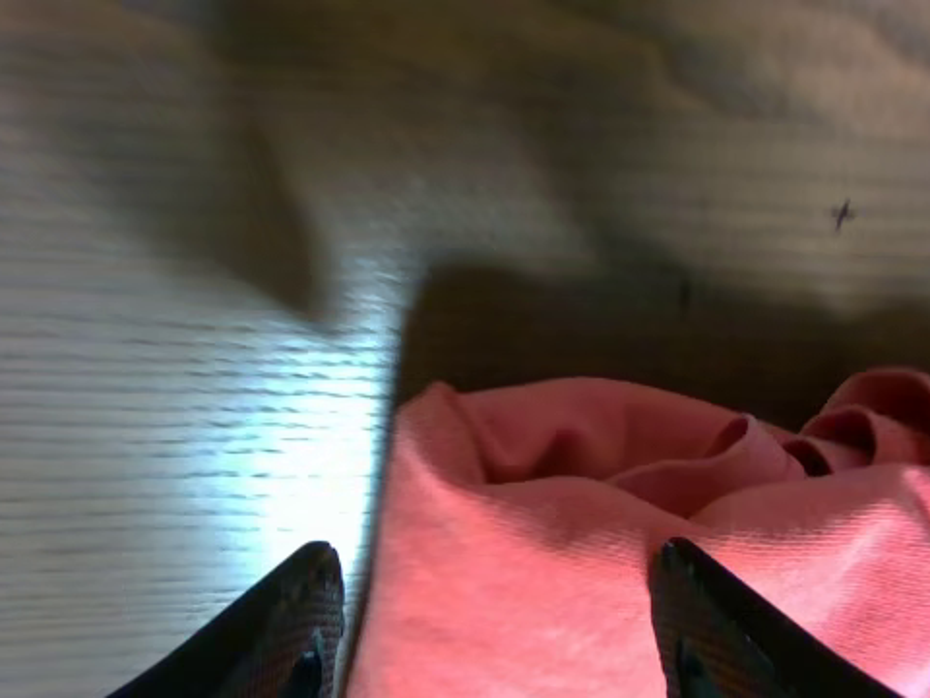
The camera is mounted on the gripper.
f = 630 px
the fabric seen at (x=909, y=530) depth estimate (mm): 106
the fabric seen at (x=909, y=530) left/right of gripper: right
